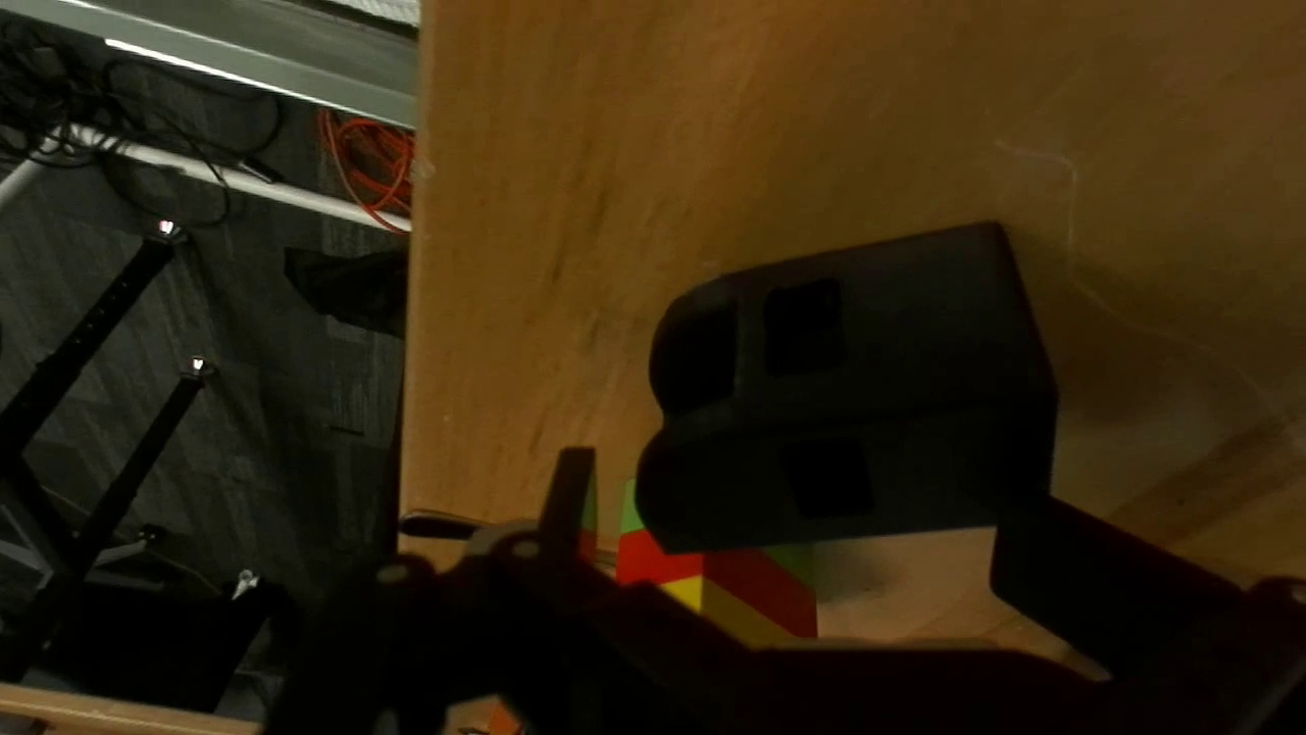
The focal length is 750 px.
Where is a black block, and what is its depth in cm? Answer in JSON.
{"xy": [850, 371], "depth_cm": 13.7}
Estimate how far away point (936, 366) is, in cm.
13.1
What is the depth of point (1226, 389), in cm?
18.3
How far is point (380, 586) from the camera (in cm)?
10.4
